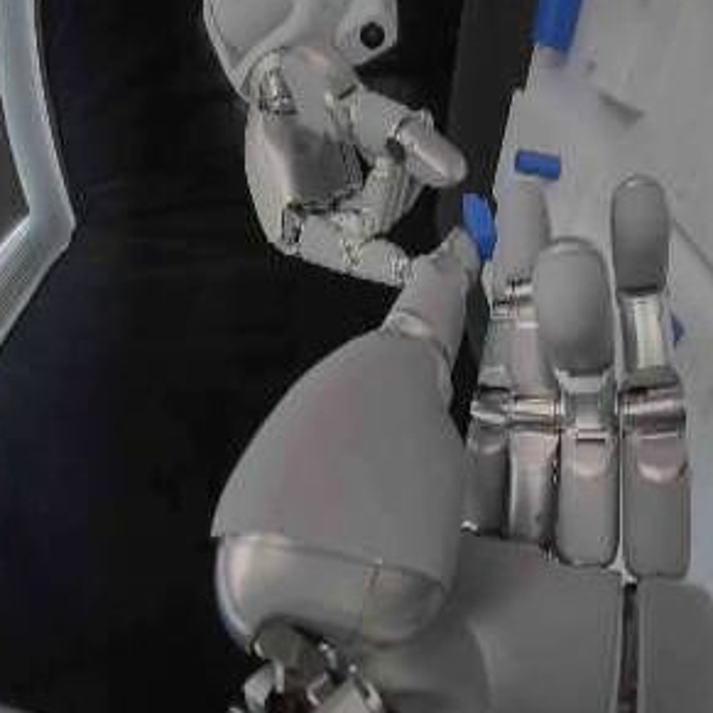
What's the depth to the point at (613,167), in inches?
Depth: 6.2 inches.
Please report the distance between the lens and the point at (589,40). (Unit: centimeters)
About 15.8 centimeters from the camera.
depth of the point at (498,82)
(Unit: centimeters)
Somewhere near 34.9 centimeters.
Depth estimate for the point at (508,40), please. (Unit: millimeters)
Looks like 306 millimeters.
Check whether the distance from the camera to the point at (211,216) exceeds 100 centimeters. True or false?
True.
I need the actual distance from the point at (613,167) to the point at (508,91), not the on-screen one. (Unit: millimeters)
Just about 234 millimeters.
